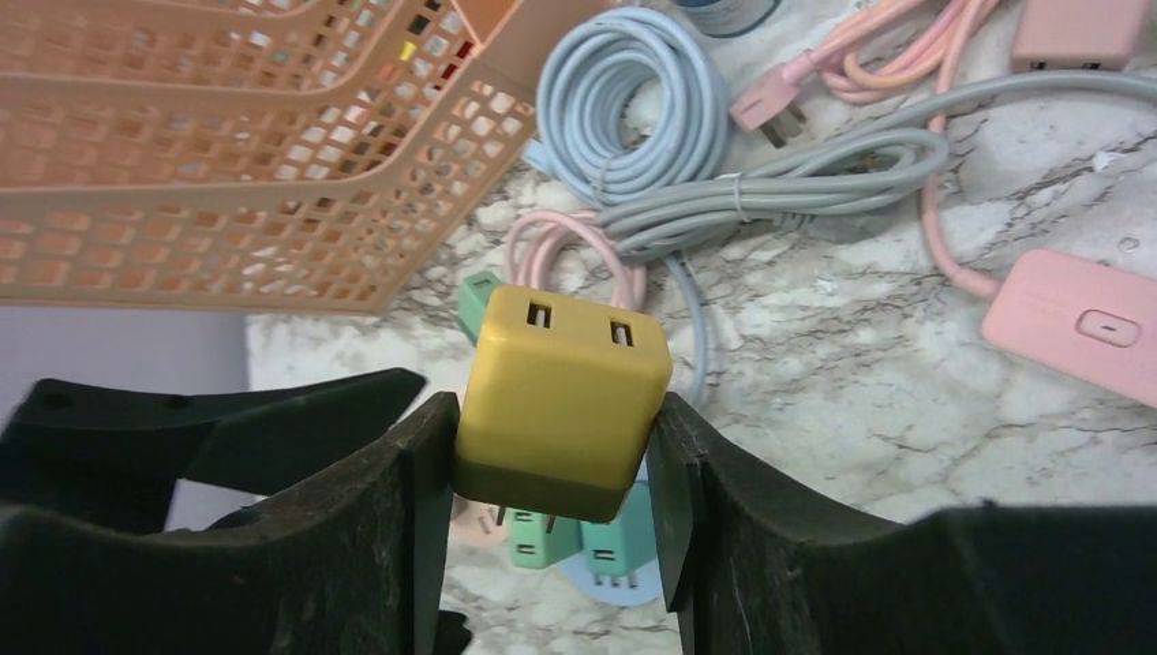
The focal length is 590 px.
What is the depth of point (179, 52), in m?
0.410
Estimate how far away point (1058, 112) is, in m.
0.257
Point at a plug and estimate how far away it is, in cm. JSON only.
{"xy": [1074, 33], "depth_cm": 23.5}
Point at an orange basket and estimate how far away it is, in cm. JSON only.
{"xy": [243, 184], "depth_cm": 33.3}
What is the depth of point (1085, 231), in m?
0.252
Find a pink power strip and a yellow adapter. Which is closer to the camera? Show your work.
Pink power strip: at (1070, 319), depth ≈ 23.3 cm
Yellow adapter: at (572, 355), depth ≈ 11.5 cm
Compare the depths: 11.5 < 23.3
Closer to the camera: yellow adapter
